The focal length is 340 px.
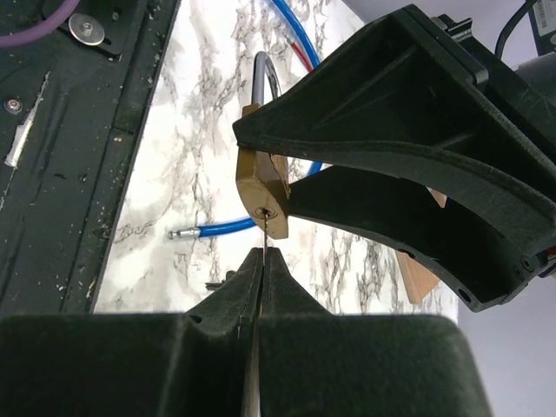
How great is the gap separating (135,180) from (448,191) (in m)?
0.30

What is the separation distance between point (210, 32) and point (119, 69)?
0.439 ft

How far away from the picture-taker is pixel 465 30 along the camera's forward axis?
129mm

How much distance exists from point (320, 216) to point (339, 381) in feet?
0.51

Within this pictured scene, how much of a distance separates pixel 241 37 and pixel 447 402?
490 mm

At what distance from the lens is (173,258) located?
348 millimetres

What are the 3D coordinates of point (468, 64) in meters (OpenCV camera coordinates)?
(0.061, -0.047, 0.109)

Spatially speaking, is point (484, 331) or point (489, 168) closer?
point (489, 168)

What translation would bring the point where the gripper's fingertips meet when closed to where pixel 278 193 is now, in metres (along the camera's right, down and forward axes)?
(0.005, -0.028, 0.013)

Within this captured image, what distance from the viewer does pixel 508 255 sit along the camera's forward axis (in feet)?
0.44

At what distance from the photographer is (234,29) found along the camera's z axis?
44.3cm

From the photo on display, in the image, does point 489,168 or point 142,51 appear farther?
point 142,51

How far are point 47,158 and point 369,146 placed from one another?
28.8 cm

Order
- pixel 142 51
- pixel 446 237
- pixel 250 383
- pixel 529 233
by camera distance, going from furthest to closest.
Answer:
pixel 142 51
pixel 446 237
pixel 529 233
pixel 250 383

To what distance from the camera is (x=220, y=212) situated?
39.1 centimetres

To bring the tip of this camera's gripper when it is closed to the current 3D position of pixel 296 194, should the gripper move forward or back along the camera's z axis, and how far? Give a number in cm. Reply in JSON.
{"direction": "forward", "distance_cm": 4.4}

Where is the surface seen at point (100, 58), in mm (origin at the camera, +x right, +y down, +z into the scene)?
(-175, -147, 328)

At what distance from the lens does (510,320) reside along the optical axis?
0.68 meters

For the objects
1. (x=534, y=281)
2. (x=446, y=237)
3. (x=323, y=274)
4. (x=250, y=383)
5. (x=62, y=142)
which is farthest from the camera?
(x=534, y=281)

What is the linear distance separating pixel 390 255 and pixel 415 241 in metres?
0.46

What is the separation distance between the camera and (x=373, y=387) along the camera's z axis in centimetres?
3.0

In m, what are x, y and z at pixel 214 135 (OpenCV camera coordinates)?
(-0.078, -0.087, 0.400)

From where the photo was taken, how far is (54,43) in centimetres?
30.2

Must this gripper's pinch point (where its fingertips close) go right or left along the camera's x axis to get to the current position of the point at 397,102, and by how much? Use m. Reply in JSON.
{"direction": "right", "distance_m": 0.051}

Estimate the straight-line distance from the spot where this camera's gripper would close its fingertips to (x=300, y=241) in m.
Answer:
0.32

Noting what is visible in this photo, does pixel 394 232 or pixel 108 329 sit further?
pixel 394 232

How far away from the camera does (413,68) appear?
0.13m
